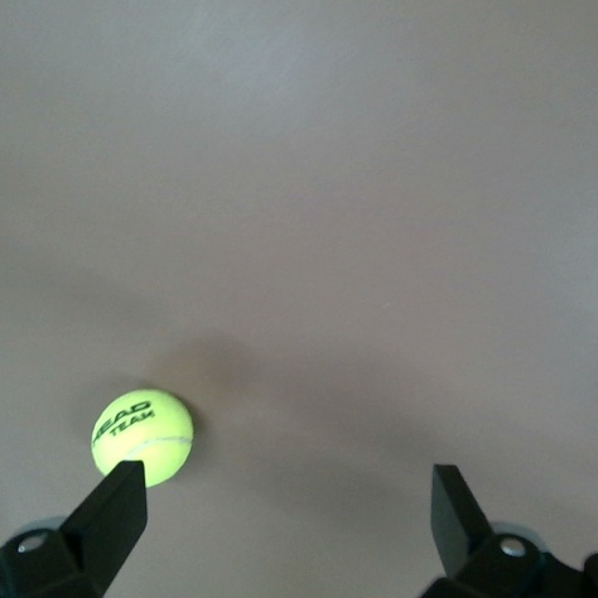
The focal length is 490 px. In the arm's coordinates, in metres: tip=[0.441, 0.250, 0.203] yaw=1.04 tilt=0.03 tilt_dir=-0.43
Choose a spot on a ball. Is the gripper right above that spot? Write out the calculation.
Ball: pixel (140, 435)
Where the gripper would land: (306, 337)
Error right in the picture: about -0.107 m
Error up in the picture: about -0.050 m
Picture right, in the arm's axes = (cos(yaw), sin(yaw)) = (cos(1.04), sin(1.04)) = (0.506, 0.862)
Picture up, in the arm's axes = (-sin(yaw), cos(yaw)) = (-0.862, 0.506)
Move = error right * picture right + error up * picture up = -0.107 * (0.506, 0.862) + (-0.050) * (-0.862, 0.506) = (-0.011, -0.118) m
New position = tip + move = (0.441, 0.250) + (-0.011, -0.118) = (0.430, 0.132) m
Distance to move = sqrt((-0.011)^2 + (-0.118)^2) = 0.119 m
Lined up (within 0.02 m)? 0.119 >= 0.02, so no
